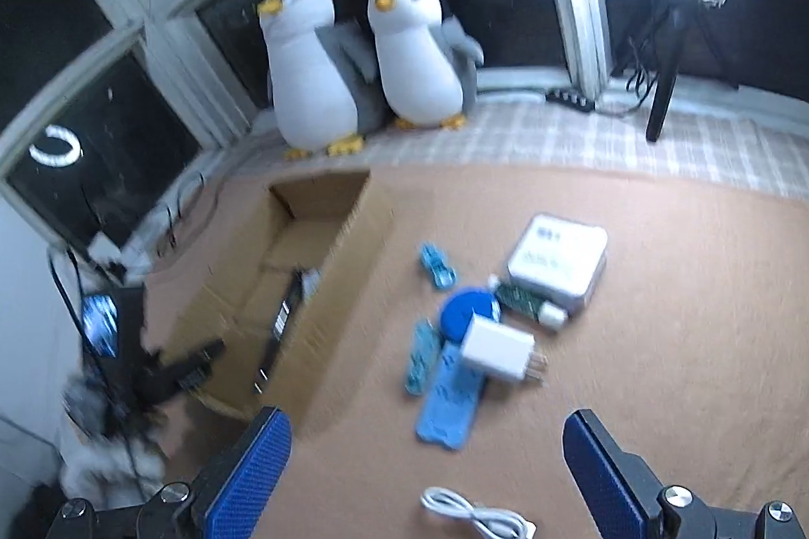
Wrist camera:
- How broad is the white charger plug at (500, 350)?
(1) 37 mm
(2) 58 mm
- (1) 37 mm
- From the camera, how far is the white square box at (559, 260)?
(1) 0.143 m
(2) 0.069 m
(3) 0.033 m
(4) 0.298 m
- (4) 0.298 m
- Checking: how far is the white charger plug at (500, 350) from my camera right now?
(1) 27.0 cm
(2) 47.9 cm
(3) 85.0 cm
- (1) 27.0 cm
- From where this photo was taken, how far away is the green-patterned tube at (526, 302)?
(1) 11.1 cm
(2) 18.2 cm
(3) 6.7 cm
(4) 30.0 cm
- (4) 30.0 cm
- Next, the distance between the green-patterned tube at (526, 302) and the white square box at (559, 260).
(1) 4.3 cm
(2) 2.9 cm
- (1) 4.3 cm
